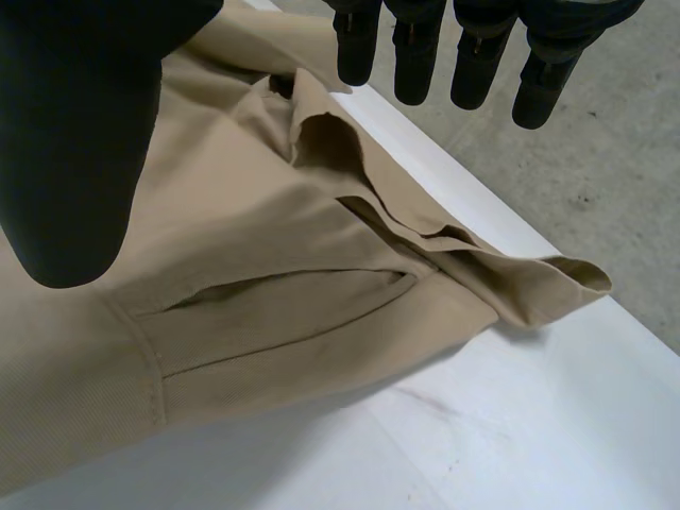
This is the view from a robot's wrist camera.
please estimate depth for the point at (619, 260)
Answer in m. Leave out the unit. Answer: 0.585
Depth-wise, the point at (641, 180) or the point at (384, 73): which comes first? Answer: point at (641, 180)
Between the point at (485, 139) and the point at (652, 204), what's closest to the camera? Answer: point at (652, 204)
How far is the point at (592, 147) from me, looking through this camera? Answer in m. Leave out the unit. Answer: 0.580
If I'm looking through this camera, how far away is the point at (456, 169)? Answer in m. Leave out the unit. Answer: 0.667
